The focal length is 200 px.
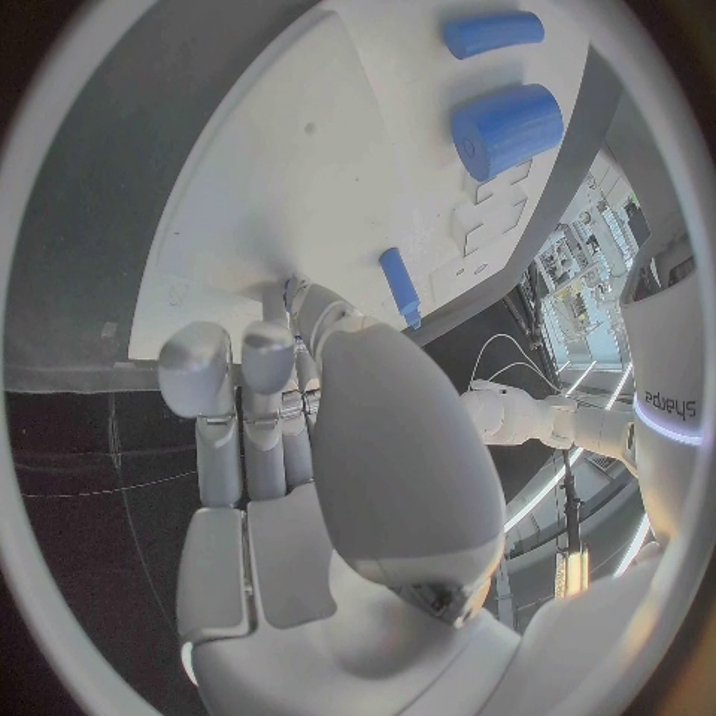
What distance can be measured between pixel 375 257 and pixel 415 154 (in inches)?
3.07

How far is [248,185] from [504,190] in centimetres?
17.8

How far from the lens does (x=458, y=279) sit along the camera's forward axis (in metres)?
0.266

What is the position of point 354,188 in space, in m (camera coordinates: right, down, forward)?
(0.002, -0.075, 0.097)

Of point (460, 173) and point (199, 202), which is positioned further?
point (460, 173)

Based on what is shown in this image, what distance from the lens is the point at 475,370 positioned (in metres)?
0.700

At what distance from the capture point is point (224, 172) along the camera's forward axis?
62mm

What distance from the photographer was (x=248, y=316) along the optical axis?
0.164 meters

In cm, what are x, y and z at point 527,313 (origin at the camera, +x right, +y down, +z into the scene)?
(69.4, -13.7, 61.0)

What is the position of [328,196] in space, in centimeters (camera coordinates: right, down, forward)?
(-1.2, -7.0, 9.6)

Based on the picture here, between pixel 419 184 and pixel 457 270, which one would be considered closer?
pixel 419 184

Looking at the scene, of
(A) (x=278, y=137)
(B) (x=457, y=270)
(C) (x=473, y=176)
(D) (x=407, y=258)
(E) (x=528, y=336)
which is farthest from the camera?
(E) (x=528, y=336)

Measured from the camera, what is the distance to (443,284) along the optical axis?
0.262 meters

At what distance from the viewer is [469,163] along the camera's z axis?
80mm

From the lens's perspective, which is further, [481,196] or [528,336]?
[528,336]

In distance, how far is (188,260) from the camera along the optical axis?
0.083 meters

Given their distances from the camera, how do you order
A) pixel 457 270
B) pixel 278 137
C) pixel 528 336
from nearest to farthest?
pixel 278 137
pixel 457 270
pixel 528 336

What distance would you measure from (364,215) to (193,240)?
10.0cm

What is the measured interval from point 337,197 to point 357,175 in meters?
0.015

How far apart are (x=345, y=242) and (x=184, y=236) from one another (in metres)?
0.099

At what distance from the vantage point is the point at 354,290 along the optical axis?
191 mm

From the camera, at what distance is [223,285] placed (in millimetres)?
110

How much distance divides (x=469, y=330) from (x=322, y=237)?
75.3cm
